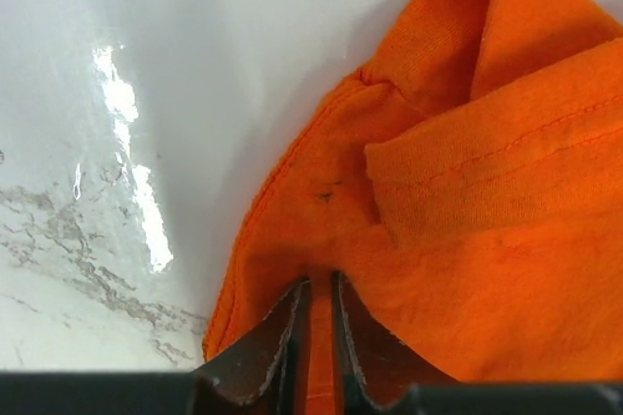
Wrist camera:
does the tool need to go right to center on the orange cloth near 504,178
Yes.

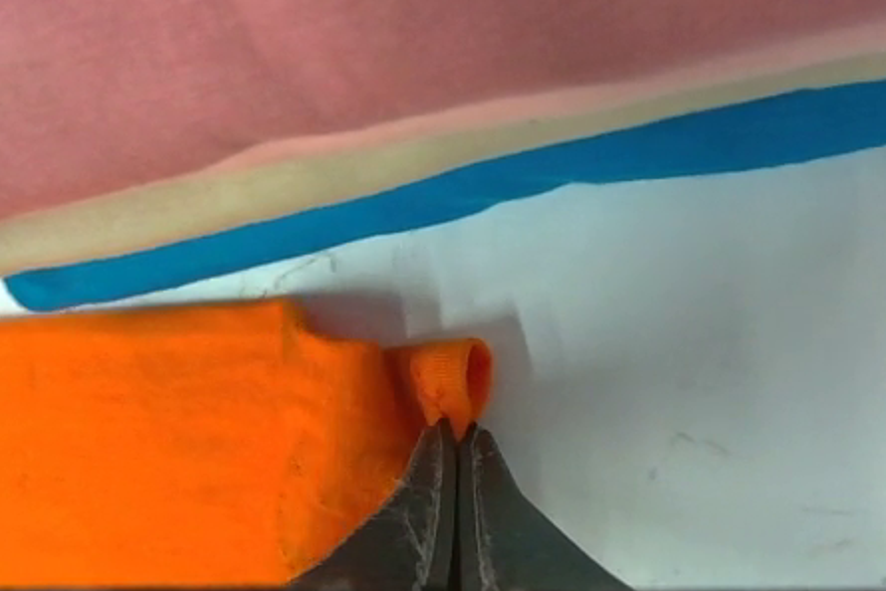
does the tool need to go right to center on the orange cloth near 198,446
No.

